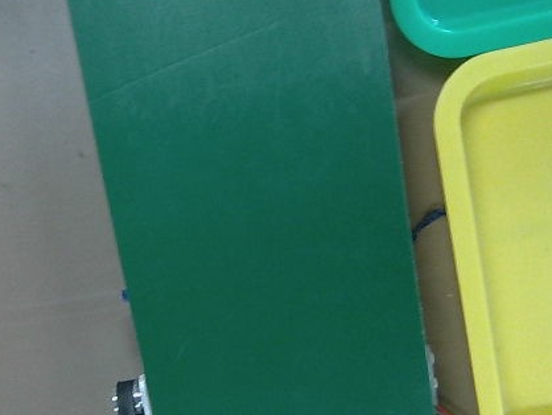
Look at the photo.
<question>Camera-to-point (519, 105) range?</question>
<answer>0.374m</answer>
<question>Tell me the distance from the viewpoint to point (359, 68).</question>
<answer>0.302m</answer>
<question>Point (326, 336) or point (522, 399), farther from camera?</question>
<answer>point (522, 399)</answer>
<question>need distance point (509, 321) to point (522, 399)</question>
<answer>0.053m</answer>
